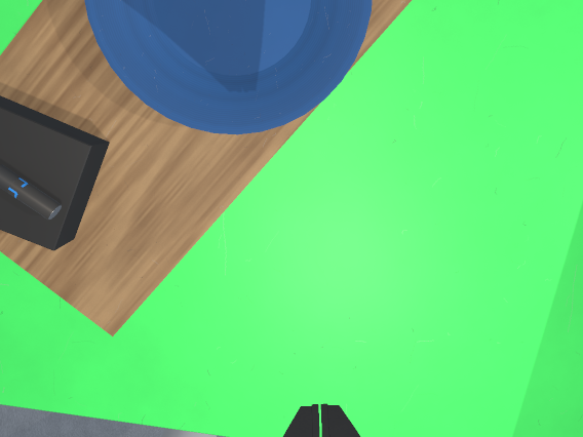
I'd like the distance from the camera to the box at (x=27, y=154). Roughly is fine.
37 cm.
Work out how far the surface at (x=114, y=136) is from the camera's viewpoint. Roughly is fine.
40 cm.
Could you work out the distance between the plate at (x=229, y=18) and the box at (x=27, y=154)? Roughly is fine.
18 cm.
